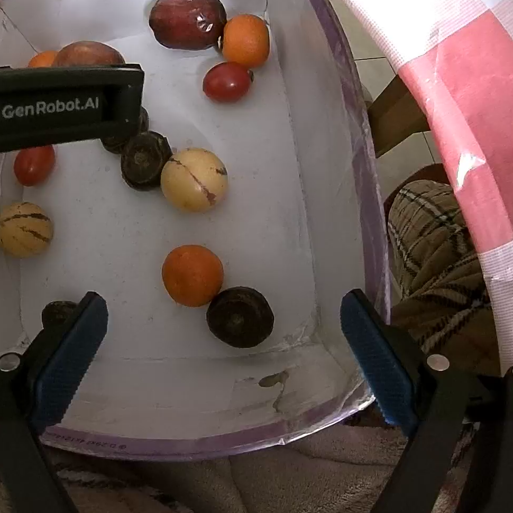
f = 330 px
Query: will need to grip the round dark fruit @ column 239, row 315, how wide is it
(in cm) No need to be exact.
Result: Somewhere near 4 cm.
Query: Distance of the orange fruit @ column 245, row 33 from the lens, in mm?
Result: 210 mm.
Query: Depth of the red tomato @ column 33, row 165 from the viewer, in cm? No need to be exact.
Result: Its depth is about 23 cm.
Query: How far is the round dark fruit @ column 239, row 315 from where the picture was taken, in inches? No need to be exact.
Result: 7 in, roughly.
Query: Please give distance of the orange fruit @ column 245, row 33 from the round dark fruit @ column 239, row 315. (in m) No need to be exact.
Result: Approximately 0.19 m.
